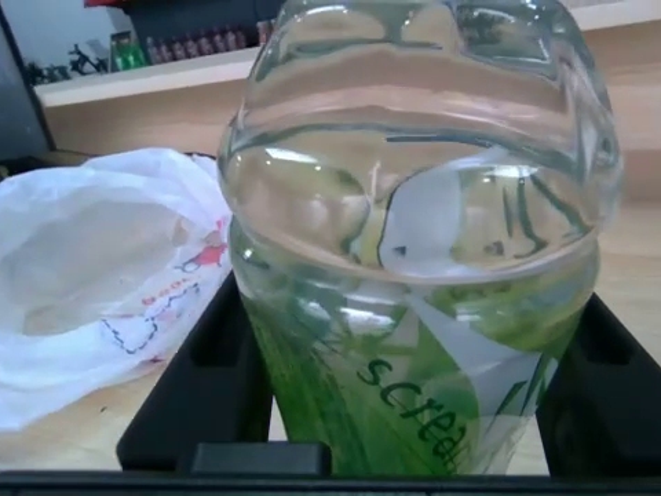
Measured in 3D, the distance from point (146, 215) to point (7, 241) is 138 mm.
Between point (4, 48) and point (117, 375), the distance is 597 mm.
The distance from the camera to point (146, 215) comes out to 567 mm.
From the viewpoint of this photo, point (7, 241) is 488 mm away.
In camera coordinates, point (627, 203) has a depth of 433 mm.
